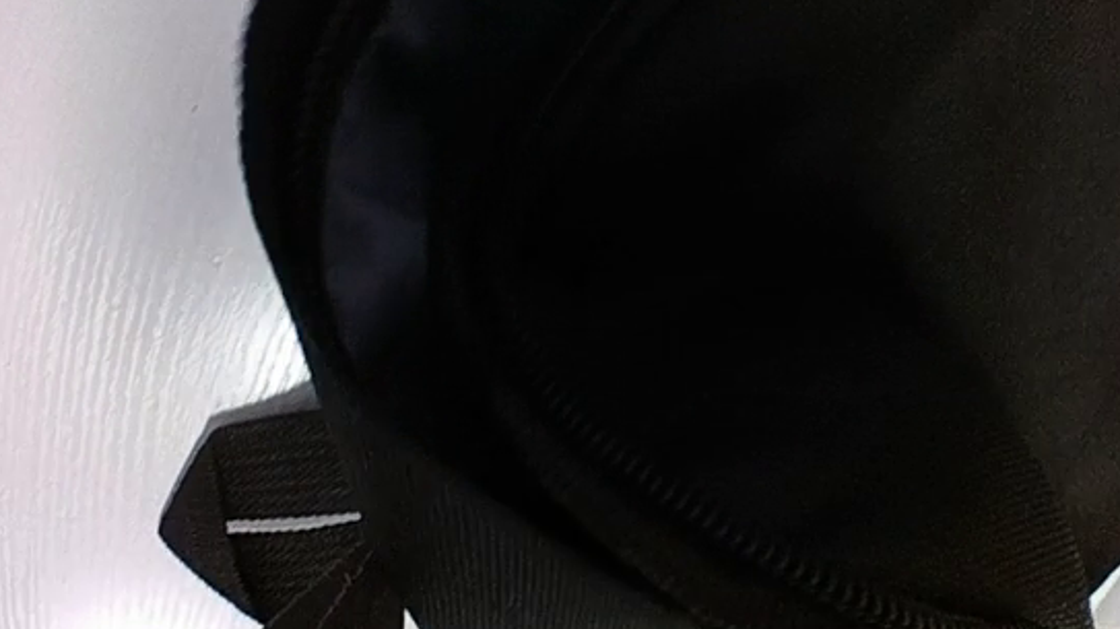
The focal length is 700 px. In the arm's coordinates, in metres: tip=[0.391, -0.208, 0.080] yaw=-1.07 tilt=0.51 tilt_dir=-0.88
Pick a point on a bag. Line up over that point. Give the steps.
Bag: pixel (780, 172)
Spot straight below the gripper: (638, 571)
Gap right in the image ≈ 0.056 m
Gap up in the image ≈ 0.041 m
Image right, in the arm's axes = (cos(yaw), sin(yaw)) = (cos(-1.07), sin(-1.07)) = (0.480, -0.877)
Image up, in the arm's axes = (-sin(yaw), cos(yaw)) = (0.877, 0.480)
Move = gap right × image right + gap up × image up = 0.056 × (0.480, -0.877) + 0.041 × (0.877, 0.480) = (0.063, -0.029) m
Target = tip + move = (0.391, -0.208) + (0.063, -0.029) = (0.454, -0.237) m
Distance to move = √(0.063² + (-0.029)²) = 0.069 m
Lined up before the move (within 0.02 m)? 0.069 ≥ 0.02, so no
